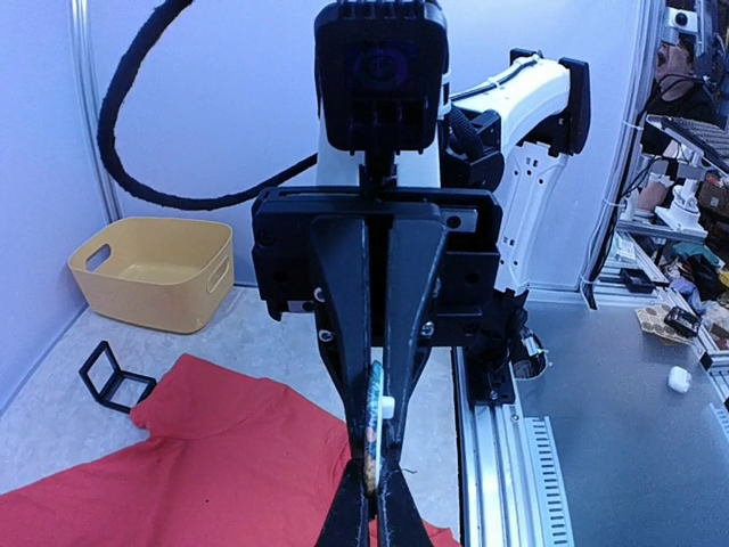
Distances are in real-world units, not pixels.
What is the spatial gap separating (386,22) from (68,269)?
81.0 cm

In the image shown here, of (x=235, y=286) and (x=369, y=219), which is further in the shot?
(x=235, y=286)

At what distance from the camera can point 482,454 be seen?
1.538 feet

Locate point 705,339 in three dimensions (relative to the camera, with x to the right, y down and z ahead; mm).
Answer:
(710, 135, 622)

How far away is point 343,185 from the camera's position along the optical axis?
0.16 meters

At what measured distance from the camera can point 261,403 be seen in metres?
0.52

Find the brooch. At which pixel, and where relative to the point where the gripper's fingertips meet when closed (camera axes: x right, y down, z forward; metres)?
(374, 427), offset (0.001, -0.016, -0.007)

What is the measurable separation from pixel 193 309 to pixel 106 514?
0.35m

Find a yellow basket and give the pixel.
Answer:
(154, 274)

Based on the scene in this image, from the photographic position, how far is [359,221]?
13.6cm

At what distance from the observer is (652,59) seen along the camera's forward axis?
48.8 cm

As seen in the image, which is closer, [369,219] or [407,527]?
[407,527]

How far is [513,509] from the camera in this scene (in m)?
0.40

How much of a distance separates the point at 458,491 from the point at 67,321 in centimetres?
74.7

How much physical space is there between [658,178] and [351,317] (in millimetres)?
772

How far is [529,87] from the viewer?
31.5cm

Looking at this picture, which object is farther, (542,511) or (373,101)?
(542,511)

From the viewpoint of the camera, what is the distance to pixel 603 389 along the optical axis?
0.55 m

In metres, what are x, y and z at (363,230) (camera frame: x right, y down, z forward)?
(-0.001, -0.014, 0.133)

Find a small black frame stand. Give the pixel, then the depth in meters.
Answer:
(115, 375), 0.532 meters
